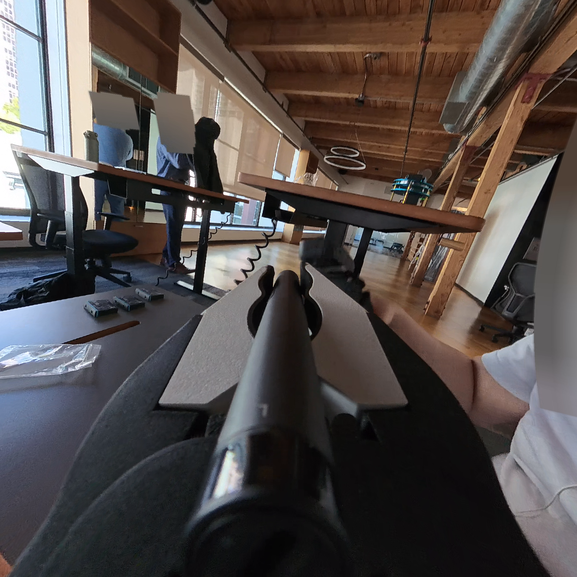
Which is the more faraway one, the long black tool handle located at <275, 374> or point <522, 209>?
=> Point <522, 209>
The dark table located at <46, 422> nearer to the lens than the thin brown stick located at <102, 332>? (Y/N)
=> Y
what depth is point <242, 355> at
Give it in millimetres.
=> 77 mm
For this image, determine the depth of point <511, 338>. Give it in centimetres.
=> 333.6 cm
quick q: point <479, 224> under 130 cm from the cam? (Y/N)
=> Y
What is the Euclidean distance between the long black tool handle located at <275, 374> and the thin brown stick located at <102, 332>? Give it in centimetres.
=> 49.0 cm
